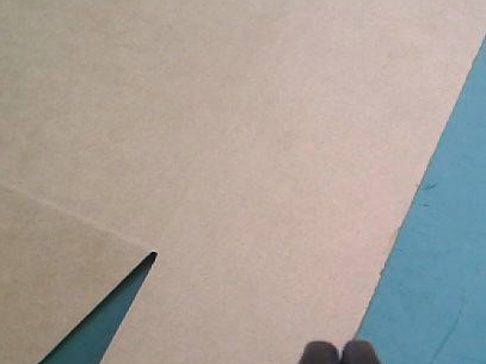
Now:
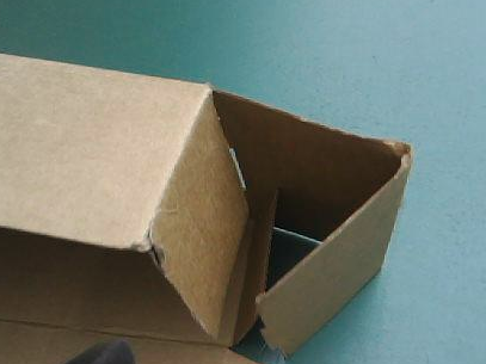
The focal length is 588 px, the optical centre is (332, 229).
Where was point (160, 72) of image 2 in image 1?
out of view
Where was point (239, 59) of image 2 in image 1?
out of view
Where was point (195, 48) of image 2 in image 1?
out of view
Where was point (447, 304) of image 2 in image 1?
out of view
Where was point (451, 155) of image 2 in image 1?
out of view
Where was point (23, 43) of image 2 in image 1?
out of view
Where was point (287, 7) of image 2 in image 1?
out of view
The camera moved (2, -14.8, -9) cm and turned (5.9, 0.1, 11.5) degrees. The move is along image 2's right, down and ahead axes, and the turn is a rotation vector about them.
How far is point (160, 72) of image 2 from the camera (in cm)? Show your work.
In image 1: out of view, so can't triangulate
Depth ≈ 50.9 cm
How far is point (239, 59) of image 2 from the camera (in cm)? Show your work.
In image 1: out of view, so can't triangulate
Depth ≈ 51.9 cm
